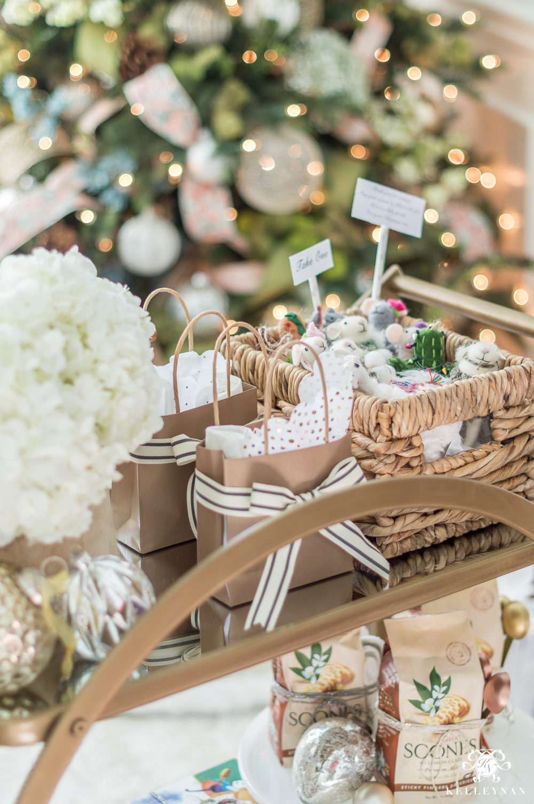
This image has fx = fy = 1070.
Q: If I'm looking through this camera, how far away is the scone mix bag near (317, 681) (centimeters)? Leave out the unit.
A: 108.9
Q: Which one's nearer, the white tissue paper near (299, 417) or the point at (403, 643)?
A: white tissue paper near (299, 417)
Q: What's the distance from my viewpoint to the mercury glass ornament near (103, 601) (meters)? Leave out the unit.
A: 0.771
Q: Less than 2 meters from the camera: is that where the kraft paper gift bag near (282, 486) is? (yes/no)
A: yes
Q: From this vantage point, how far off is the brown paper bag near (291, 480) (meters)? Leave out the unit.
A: 0.882
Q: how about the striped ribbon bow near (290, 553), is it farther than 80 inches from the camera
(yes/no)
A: no
